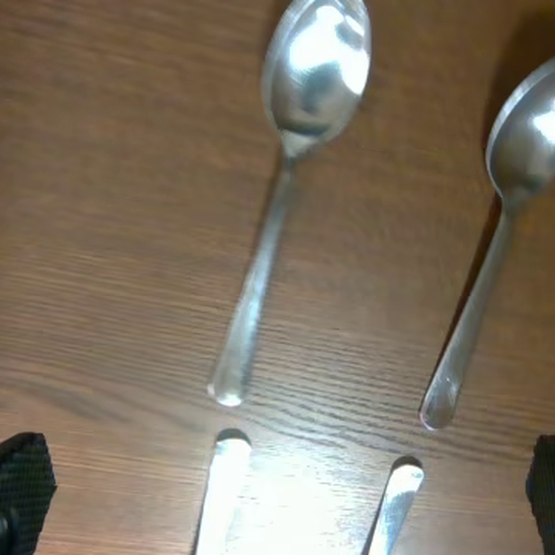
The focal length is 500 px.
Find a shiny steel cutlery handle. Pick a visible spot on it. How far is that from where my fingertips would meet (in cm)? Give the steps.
Where the fingertips would meet: at (284, 459), depth ≈ 9.5 cm
Shiny steel cutlery handle: at (233, 367), depth ≈ 25.1 cm
Ahead = object depth - fingertip depth = 25.1 - 9.5 = 15.6 cm
Right of the fingertips ≈ -2.6 cm
Down from the fingertips ≈ 1.1 cm
Straight-line distance = √(ahead² + right² + down²) = √(15.6² + (-2.6)² + 1.1²) = 15.9 cm
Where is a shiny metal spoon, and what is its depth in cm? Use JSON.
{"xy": [404, 483], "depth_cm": 27.9}
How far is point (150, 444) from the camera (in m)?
0.256
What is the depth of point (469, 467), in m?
0.283
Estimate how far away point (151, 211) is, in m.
0.229
